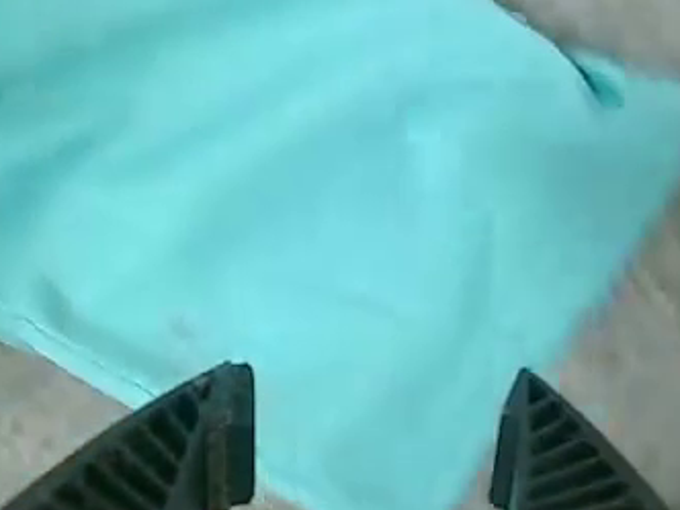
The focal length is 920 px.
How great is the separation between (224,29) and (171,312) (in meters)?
0.08

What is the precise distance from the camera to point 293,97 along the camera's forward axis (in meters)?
0.26

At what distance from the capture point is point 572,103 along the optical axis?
0.860 feet

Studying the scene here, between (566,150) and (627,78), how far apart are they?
0.03 metres

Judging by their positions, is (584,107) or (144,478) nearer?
(144,478)

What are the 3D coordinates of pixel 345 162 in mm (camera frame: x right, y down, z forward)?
(1, -26, 261)

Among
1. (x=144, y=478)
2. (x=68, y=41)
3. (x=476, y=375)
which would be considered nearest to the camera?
(x=144, y=478)

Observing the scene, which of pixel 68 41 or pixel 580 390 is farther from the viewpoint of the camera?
pixel 580 390

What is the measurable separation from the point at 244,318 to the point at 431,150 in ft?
0.24

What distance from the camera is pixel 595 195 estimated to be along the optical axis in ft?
0.89

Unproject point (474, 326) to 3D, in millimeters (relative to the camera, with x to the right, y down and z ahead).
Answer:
(40, 21, 274)

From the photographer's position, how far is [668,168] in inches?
10.65

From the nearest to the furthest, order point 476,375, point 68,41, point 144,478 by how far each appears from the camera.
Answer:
point 144,478 → point 68,41 → point 476,375

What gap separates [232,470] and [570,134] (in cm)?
17.5

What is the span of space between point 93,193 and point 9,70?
4.0cm

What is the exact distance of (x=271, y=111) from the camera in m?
0.26

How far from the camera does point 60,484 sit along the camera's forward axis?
101 mm

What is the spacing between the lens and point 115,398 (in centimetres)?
26.6

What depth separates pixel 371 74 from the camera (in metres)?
0.26

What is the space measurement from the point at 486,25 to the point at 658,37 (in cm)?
5.1

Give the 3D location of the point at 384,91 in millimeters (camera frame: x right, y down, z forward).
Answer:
(12, -46, 259)

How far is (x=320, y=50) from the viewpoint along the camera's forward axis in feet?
0.84

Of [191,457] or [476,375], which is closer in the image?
[191,457]
